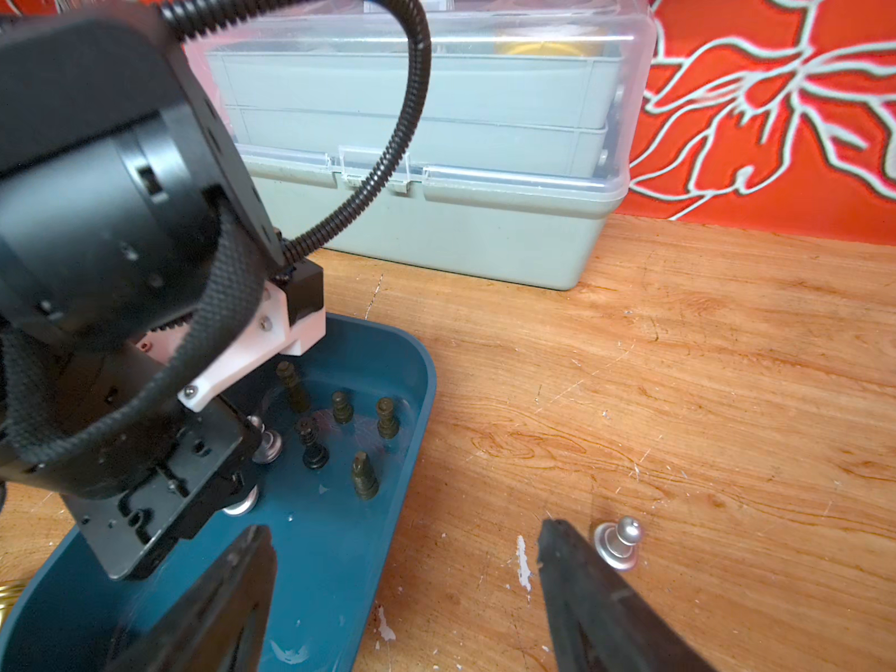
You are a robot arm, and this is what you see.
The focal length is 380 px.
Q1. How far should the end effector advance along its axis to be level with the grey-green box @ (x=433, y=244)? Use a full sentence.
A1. The axial distance from the jaws to the grey-green box @ (x=433, y=244) is 12.9 in.

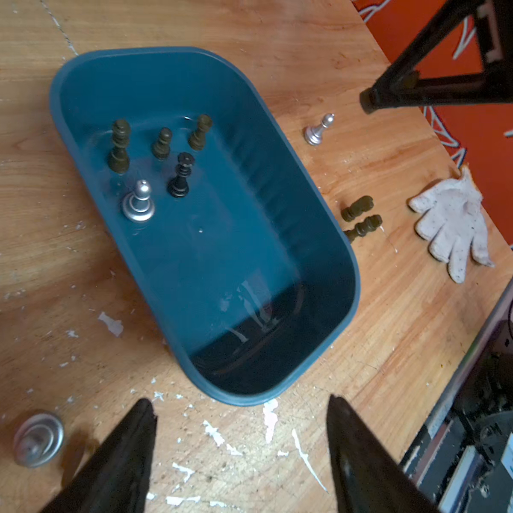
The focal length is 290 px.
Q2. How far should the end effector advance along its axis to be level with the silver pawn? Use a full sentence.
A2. The axial distance from the jaws to the silver pawn is 12.7 in.

